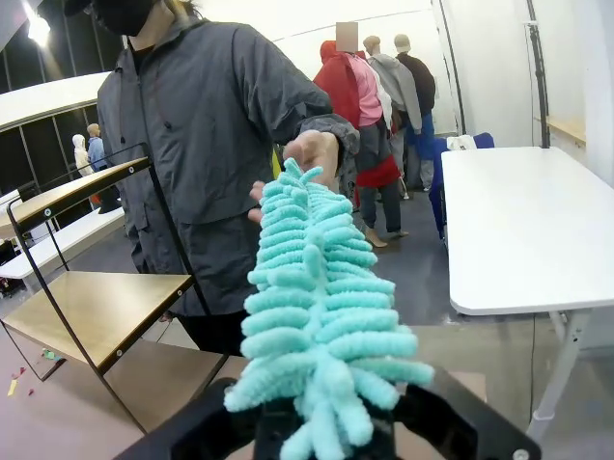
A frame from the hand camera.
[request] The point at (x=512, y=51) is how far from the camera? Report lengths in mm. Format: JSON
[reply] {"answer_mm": 2481}
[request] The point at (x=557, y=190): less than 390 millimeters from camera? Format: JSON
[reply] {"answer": false}
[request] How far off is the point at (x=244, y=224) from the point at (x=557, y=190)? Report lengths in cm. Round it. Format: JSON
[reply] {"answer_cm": 88}
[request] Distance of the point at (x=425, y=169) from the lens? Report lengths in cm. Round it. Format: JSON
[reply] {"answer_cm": 316}
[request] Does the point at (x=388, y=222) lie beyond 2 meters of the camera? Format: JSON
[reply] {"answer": true}
